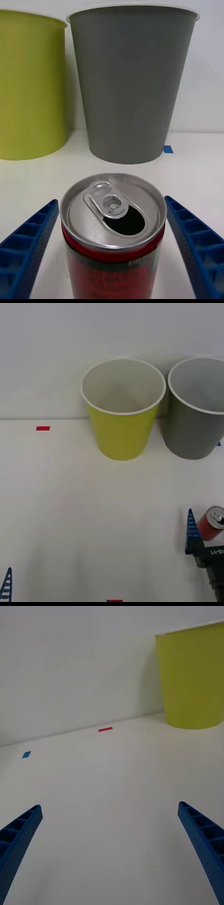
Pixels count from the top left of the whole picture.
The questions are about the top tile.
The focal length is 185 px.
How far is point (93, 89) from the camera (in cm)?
28.1
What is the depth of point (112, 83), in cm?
26.2
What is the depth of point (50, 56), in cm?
29.4
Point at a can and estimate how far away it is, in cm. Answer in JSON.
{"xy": [112, 219], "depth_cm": 8.6}
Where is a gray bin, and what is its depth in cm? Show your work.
Pixel: (133, 83)
Opposite edges: (133, 5), (133, 163)
Span in the image = 163 - 5 = 158 px
Actual span: about 22.5 cm
Depth = focal length * actual span / span in the image = 185 * 22.5 / 158 = 26.3 cm
